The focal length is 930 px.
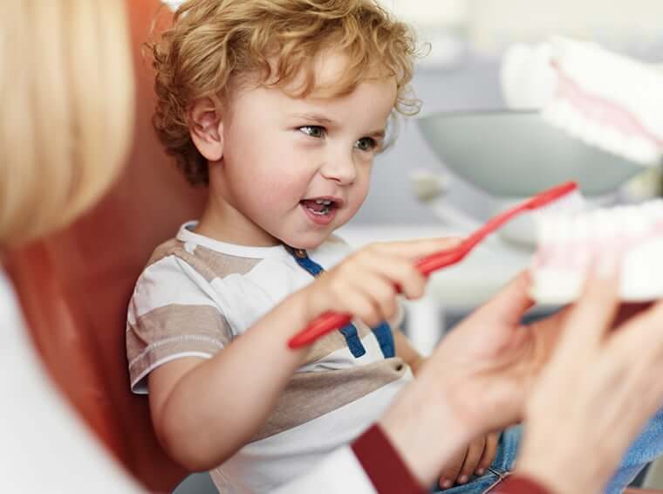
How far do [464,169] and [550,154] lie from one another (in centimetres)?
14

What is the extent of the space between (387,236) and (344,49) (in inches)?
38.3

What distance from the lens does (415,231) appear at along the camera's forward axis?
1.91m

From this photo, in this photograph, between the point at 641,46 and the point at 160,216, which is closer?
the point at 160,216

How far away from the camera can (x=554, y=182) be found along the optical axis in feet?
4.32

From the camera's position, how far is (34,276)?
677 mm

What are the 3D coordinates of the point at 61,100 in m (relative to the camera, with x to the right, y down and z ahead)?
(-0.15, -0.08, 0.50)

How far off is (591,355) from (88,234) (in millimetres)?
430

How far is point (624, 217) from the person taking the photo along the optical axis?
59cm

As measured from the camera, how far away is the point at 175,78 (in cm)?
92

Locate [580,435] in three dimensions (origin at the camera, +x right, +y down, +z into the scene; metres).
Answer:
(0.13, 0.10, 0.50)

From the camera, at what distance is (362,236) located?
1846mm

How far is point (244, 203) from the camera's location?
0.90 m

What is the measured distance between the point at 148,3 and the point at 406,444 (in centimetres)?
55

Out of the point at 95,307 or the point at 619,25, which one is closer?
the point at 95,307

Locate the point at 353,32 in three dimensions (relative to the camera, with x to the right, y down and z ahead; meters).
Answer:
(0.02, -0.21, 0.90)

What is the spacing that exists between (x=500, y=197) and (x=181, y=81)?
2.25 ft

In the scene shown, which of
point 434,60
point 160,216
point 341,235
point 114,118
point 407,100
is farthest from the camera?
point 434,60

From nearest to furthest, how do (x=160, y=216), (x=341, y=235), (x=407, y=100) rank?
(x=160, y=216)
(x=407, y=100)
(x=341, y=235)

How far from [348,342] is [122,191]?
0.25m

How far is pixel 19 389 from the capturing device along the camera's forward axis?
44cm

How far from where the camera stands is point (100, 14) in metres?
0.52

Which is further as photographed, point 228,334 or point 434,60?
point 434,60
